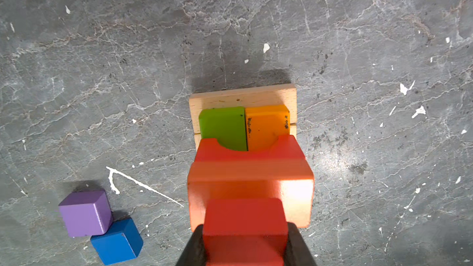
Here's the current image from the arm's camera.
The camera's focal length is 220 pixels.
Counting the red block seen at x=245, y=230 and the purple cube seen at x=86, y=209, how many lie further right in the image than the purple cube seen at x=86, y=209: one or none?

one

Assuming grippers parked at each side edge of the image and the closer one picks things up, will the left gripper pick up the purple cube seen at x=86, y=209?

yes

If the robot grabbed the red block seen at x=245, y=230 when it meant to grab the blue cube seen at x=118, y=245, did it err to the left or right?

right

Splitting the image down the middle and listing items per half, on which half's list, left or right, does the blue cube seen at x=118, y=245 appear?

left

